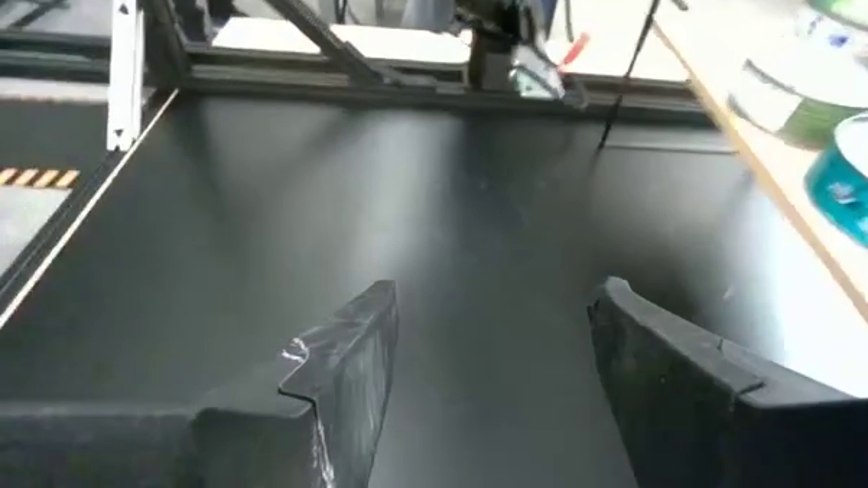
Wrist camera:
- alignment offset from the tool axis to the can seen at (805,85) (meters): right 0.194, up 0.036
- L/R of the teal tin seen at (862,178) w.r.t. gripper: right
- the can seen at (805,85) depth along approach from fingertips (meters): 0.191
- the teal tin seen at (862,178) offset from the gripper tips along pointing direction (meters): 0.118
